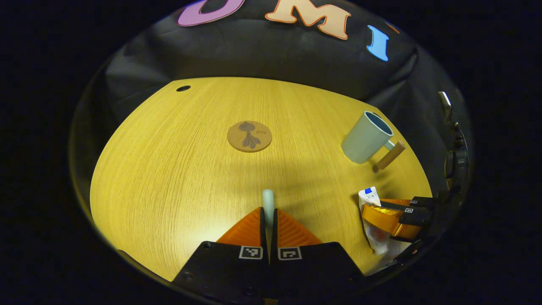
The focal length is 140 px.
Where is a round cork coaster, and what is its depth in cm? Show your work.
Position in the image: (249, 134)
Edges: (227, 136), (271, 136)
Size in pixels = 271 − 227 = 44 px
Physical size ≈ 7.8 cm
Distance from the camera = focal length × physical size / size in pixels = 140 × 7.8 / 44 = 24.8 cm
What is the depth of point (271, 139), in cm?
23.7
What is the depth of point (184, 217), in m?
0.132
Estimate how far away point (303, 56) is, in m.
0.380
